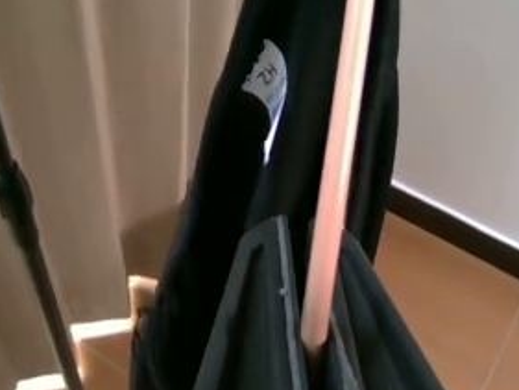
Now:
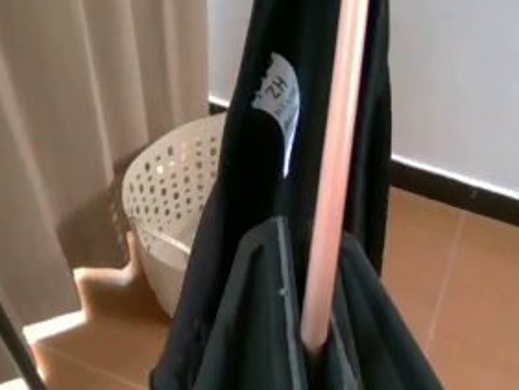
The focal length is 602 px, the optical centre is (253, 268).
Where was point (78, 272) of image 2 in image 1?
[133, 279]
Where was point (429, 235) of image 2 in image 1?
[488, 308]
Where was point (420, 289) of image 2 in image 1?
[471, 360]
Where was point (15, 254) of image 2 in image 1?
[79, 254]
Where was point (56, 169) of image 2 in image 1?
[134, 179]
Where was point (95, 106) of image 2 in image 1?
[183, 125]
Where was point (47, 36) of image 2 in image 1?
[151, 53]
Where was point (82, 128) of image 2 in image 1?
[166, 144]
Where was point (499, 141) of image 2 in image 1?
out of view
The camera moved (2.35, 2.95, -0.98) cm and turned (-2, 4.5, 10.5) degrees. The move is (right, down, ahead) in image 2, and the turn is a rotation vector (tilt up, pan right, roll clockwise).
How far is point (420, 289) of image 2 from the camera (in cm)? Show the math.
Same point in image 1: (471, 360)
Lens distortion: small
Corrected for the turn = (471, 360) rotated by (2, -4.5, -10.5) degrees = (429, 301)
Disparity in y = 301 − 289 = 12 px
Pixels from centre = 301 − 268 = 33 px
Depth = (focal length × move down − pixels from centre × move ahead) ÷ disparity = (602 × 2.95 − 33 × (-0.98)) ÷ 12 = (1775.9 − (-32.34)) ÷ 12 = 1808.24 ÷ 12 = 150.7 cm
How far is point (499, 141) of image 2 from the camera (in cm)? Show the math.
Same point in image 1: out of view, so can't triangulate
Estimated depth ≈ 152.8 cm
